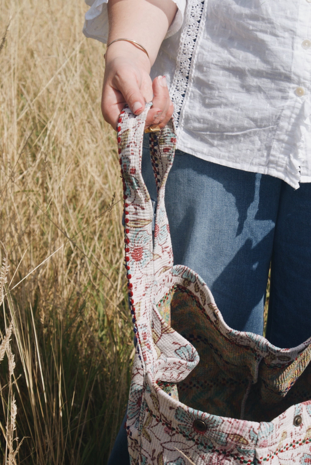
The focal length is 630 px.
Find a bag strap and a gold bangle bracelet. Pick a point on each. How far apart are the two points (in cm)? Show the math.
Bag strap: pixel (141, 220), depth ≈ 86.2 cm
Gold bangle bracelet: pixel (128, 41), depth ≈ 87.8 cm
Gap in the image plane ≈ 25.1 cm
Depth gap = 87.8 - 86.2 = 1.6 cm
Total distance = sqrt(gap in the image plane^2 + depth gap^2) = sqrt(25.1^2 + 1.6^2) = 25.2 cm
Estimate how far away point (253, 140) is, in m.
0.965
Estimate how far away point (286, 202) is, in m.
1.026
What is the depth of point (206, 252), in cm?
106.5
